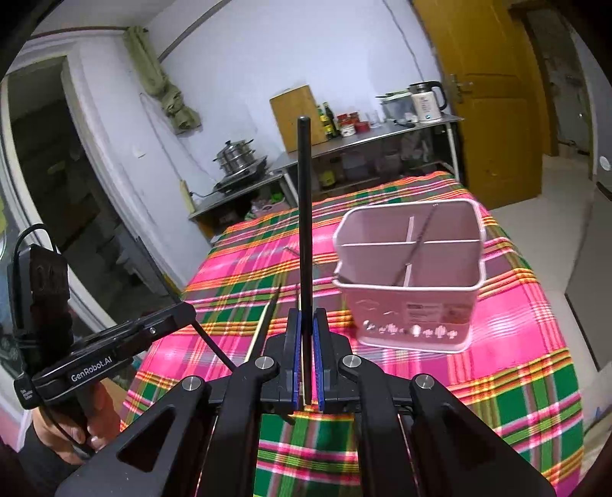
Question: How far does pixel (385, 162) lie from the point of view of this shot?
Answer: 144.3 centimeters.

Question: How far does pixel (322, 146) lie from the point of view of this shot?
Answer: 134.5 centimeters.

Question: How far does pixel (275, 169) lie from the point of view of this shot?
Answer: 128.7 centimeters.

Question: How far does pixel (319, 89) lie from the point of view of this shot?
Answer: 132.2 centimeters.

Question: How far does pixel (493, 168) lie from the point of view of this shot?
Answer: 111.0 centimeters.

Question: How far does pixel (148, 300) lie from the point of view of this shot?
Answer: 211.6 centimeters.

